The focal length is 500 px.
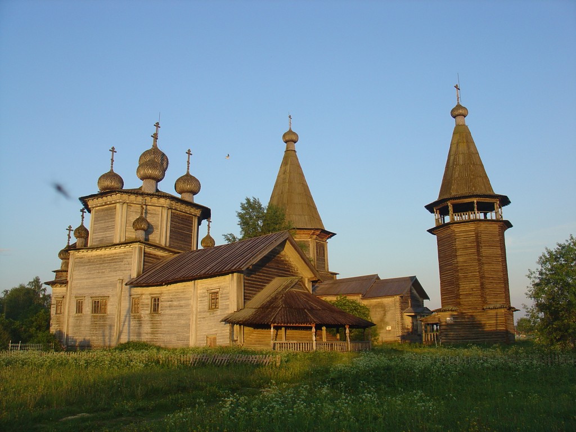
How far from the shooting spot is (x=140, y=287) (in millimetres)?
28656

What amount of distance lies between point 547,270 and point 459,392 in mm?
10671

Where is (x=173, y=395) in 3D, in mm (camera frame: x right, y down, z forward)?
(-2790, 4367, 12234)

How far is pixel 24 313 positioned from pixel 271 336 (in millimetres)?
39367

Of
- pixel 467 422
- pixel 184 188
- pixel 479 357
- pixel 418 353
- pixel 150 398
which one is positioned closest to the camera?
pixel 467 422

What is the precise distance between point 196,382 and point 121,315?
17033mm

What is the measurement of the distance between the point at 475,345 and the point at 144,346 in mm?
18862

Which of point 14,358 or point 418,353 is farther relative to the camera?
point 418,353

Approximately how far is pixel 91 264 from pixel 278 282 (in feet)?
41.9

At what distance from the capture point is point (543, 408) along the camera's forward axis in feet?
32.8

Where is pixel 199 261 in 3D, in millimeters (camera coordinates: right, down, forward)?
(-4878, 2540, 27812)

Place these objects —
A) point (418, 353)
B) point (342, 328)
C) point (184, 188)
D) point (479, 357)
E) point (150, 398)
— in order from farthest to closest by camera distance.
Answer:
1. point (184, 188)
2. point (342, 328)
3. point (418, 353)
4. point (479, 357)
5. point (150, 398)

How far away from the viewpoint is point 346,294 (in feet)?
133

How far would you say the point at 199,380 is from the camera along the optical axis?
45.4 feet

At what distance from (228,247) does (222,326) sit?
5.97 metres

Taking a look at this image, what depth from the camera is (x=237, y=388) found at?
1354 centimetres

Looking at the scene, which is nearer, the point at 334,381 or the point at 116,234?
the point at 334,381

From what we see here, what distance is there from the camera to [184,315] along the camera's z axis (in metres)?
26.2

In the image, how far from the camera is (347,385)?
13492mm

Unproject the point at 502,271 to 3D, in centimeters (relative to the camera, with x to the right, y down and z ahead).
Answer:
(1427, 373, 3347)

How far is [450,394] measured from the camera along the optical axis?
11.8 m

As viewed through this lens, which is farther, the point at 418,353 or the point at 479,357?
the point at 418,353

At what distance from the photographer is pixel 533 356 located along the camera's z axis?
62.5 feet
